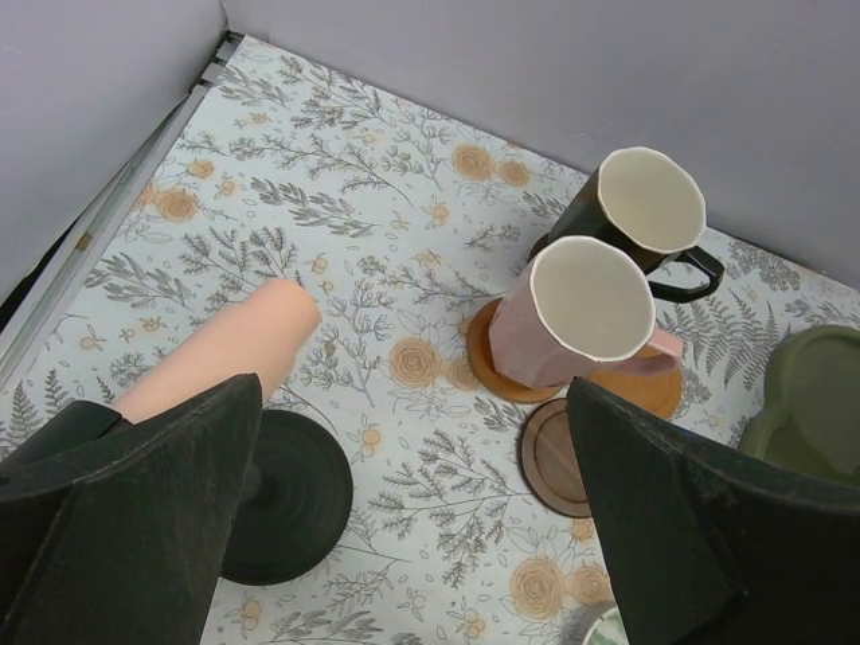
**Question:** Sliding the camera sideways to get the black handle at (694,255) out of the shot quickest, which way should it move, right or left?
**Answer:** left

**Question:** From the camera's perspective, should a hand pushing the pink mug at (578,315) sideways away from the gripper start on its left or right side?
**Answer:** left

**Question:** Nudging the black handle sideways with fingers on its left side in the camera's view: toward the gripper or away from the gripper?
**Answer:** away from the gripper

